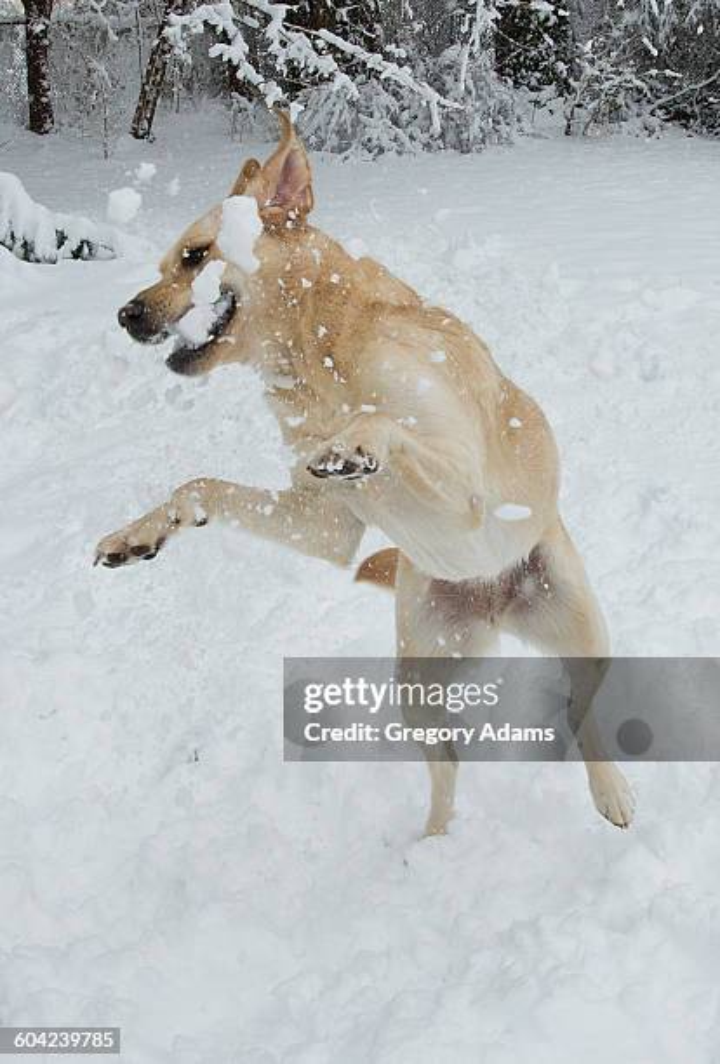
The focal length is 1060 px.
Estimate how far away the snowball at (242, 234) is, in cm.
277.7
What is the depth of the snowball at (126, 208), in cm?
373.4
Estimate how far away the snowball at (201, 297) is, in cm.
283.4
